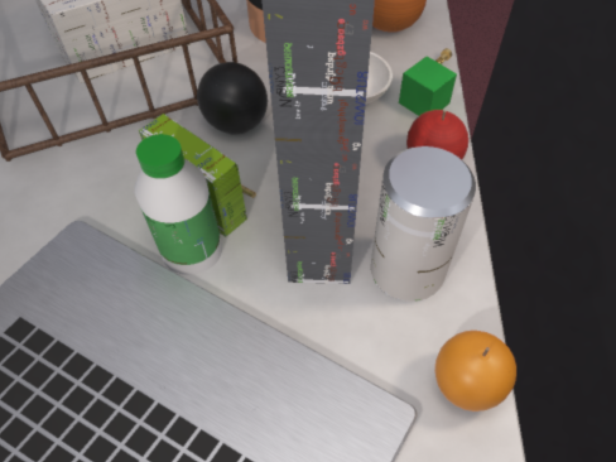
1. At what distance from the camera does the bottle near column 177, row 206 appear? No need to be exact.
42 centimeters
2. Which is further into the scene, the spot at pixel column 482, row 160 or the can near column 419, row 221?
the spot at pixel column 482, row 160
3. How far is the can near column 419, row 221 away from the bottle near column 177, row 206? No need to be exact.
17 centimeters
